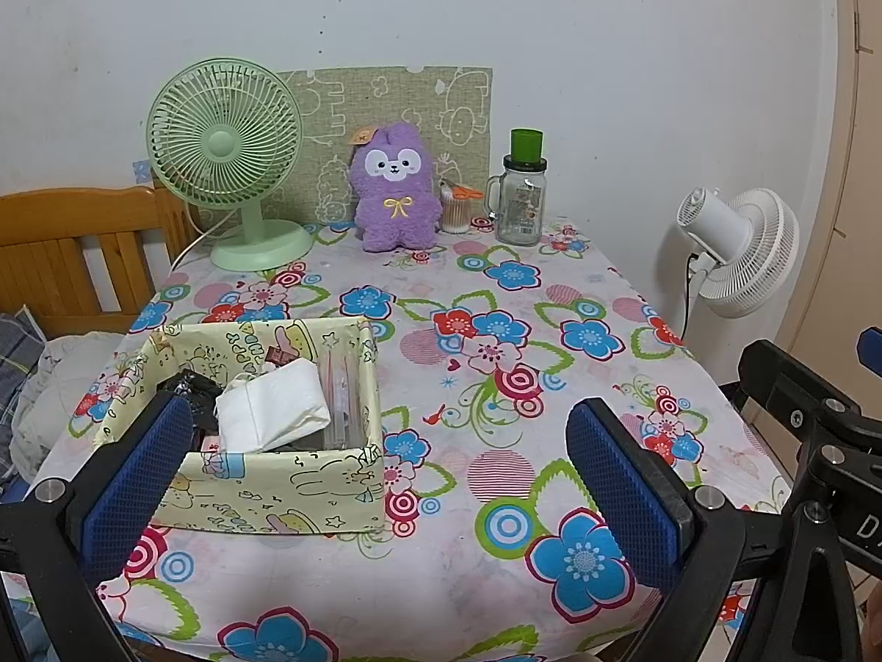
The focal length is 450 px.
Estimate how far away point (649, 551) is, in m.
0.061
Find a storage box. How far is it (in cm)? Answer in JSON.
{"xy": [333, 490], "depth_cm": 26.0}
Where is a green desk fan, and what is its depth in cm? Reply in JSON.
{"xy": [222, 125], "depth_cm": 54.3}
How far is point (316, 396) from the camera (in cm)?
30.9
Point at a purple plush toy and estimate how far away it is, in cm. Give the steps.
Pixel: (398, 211)
Edge pixels: (356, 193), (432, 183)
Span in pixels = sqrt((432 - 356)^2 + (193 - 183)^2) = 77 px
Actual span ≈ 12.4 cm
Depth = focal length * actual span / span in pixels = 450 * 12.4 / 77 = 72.5 cm
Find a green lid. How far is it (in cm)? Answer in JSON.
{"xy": [524, 142], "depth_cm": 66.3}
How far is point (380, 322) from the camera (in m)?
0.548
